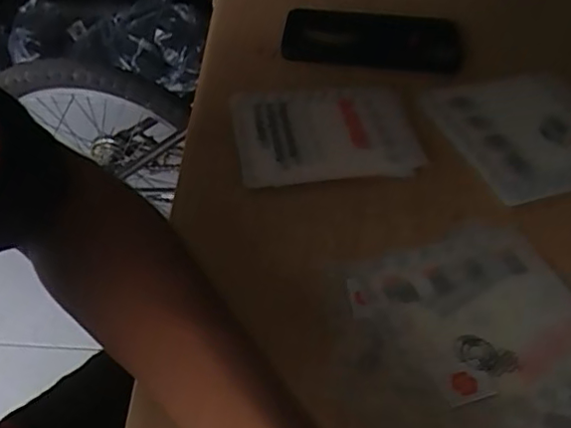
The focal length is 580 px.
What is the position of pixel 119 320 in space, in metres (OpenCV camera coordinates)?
(-0.083, 0.053, 0.290)

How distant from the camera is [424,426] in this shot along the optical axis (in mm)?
278

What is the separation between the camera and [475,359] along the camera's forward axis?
11.86 inches

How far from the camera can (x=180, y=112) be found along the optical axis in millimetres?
934

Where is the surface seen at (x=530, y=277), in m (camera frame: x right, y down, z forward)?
(0.145, 0.037, 0.341)

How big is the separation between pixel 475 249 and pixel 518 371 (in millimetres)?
81

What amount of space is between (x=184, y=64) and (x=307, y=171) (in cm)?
128.6

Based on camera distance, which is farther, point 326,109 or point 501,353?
point 326,109

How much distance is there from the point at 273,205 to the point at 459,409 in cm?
16.4

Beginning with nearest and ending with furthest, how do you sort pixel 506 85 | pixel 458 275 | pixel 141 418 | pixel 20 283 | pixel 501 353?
pixel 141 418 → pixel 501 353 → pixel 458 275 → pixel 506 85 → pixel 20 283

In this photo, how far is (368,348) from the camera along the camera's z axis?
308 millimetres

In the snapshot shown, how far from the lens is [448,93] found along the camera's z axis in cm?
44.3

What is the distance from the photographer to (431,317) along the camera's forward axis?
317 mm

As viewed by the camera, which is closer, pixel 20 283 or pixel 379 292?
pixel 379 292

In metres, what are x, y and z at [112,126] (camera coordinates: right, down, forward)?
(-0.299, -0.151, 0.997)

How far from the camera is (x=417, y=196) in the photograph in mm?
382

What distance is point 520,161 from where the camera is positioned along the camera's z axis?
381 millimetres

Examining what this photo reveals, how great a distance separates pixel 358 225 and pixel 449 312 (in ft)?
0.272

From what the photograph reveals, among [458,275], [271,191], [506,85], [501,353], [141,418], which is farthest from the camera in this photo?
[506,85]

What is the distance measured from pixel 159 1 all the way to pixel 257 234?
1.384m

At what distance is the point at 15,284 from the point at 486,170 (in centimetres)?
99.7

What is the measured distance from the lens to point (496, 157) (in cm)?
39.5

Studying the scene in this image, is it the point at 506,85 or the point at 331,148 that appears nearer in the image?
the point at 331,148
